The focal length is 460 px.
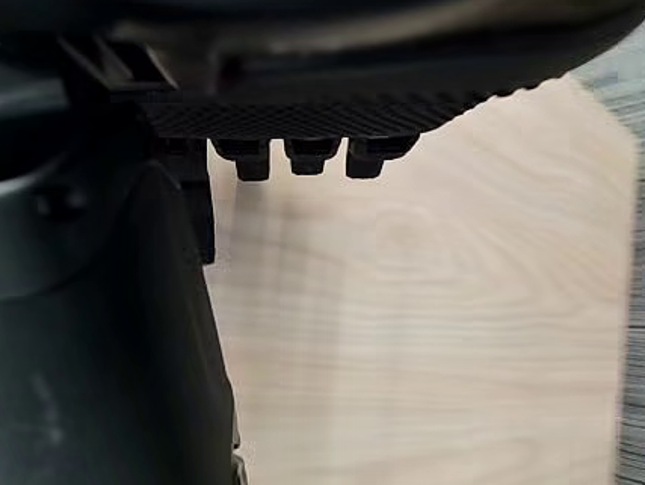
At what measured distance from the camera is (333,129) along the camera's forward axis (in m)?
0.081

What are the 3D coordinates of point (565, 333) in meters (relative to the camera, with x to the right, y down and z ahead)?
(0.230, 0.087, 0.448)

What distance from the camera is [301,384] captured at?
0.783 feet

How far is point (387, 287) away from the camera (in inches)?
11.18

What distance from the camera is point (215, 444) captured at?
0.066 meters

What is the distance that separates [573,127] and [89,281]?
49.4 centimetres

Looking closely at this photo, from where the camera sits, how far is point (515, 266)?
38.3cm

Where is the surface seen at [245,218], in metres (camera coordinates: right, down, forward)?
(-0.037, -0.012, 0.219)

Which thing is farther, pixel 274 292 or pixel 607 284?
pixel 607 284

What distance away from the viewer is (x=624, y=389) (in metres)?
0.576

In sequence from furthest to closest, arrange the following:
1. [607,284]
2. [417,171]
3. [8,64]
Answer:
[607,284] → [417,171] → [8,64]

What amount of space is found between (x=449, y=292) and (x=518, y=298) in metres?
0.095

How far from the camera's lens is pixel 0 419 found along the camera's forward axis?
4.7 centimetres

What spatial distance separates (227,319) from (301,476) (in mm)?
100

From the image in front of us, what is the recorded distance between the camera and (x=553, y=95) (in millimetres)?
428

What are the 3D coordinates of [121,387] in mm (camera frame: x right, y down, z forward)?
(-24, 17, 51)

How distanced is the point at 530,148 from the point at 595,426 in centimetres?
32.2

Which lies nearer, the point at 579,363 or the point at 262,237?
the point at 262,237

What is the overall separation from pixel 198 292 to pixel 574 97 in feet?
1.595

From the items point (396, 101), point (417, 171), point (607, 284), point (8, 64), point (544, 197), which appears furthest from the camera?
point (607, 284)

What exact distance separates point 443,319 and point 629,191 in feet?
1.271

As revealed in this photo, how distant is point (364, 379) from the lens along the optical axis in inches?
10.61

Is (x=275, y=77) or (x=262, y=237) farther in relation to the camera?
(x=262, y=237)
